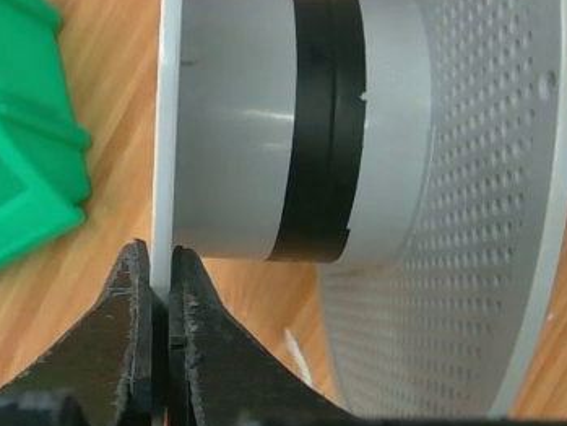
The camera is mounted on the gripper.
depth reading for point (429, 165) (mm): 169
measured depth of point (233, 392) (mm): 78
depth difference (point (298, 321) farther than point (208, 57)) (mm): 150
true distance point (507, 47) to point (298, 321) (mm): 197
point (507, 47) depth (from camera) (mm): 138
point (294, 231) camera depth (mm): 181
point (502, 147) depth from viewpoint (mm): 139
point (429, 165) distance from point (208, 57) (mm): 57
